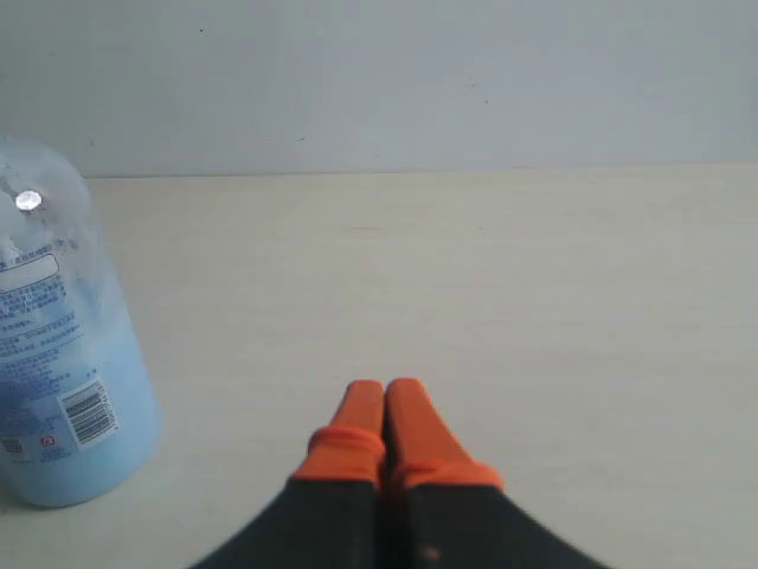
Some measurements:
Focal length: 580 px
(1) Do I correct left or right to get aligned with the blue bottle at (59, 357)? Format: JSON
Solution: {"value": "left"}
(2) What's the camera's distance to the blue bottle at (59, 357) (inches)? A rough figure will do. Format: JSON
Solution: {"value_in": 11}
